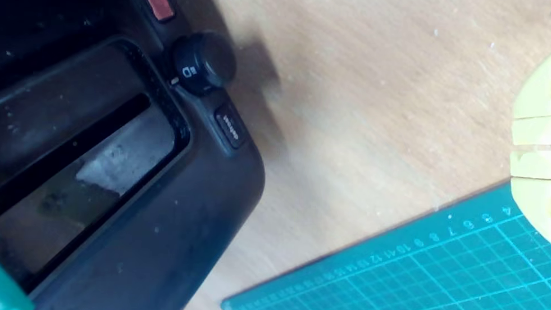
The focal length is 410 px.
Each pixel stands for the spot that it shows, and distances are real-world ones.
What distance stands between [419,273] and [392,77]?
6.95 inches

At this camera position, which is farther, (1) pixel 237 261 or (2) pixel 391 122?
(1) pixel 237 261

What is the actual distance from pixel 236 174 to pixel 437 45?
0.483 feet

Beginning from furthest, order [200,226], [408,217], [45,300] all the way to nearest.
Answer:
[408,217], [200,226], [45,300]

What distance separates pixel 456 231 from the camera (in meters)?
0.31

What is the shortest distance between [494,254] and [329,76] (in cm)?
18.0

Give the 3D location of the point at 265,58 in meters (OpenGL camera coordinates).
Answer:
(-0.007, 0.070, -0.299)

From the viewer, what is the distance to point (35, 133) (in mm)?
176

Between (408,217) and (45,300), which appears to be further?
(408,217)

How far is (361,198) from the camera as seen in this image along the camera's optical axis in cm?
33.4

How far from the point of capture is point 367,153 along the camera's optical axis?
0.31m

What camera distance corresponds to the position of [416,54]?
0.25m

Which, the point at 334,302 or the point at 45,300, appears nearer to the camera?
the point at 45,300

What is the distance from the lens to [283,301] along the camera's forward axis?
45.9 centimetres

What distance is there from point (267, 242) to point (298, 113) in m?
0.16

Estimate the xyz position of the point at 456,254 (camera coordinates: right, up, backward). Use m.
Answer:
(0.141, -0.077, -0.321)

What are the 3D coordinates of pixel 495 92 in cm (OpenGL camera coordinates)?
(12.9, 3.7, -24.4)

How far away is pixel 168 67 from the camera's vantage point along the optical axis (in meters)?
0.24

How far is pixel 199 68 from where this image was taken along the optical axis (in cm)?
23.6

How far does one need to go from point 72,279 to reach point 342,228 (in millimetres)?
237

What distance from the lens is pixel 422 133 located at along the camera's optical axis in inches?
10.97

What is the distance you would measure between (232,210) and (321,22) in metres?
0.14

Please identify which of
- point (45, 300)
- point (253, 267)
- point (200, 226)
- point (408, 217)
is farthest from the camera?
point (253, 267)
